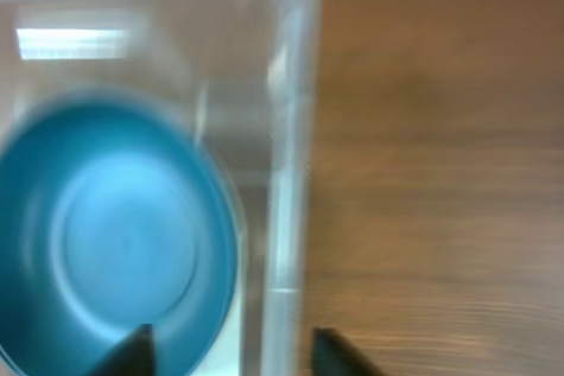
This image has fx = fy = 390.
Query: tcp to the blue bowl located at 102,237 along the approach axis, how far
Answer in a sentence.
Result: The blue bowl located at 102,237 lies ahead of the gripper tips, along the gripper axis, by 19.8 cm.
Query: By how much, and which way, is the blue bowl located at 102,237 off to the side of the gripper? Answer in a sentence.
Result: To line the gripper up with the blue bowl located at 102,237, it needs to move 11.5 cm left.
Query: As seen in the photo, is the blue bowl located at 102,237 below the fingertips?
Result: No.
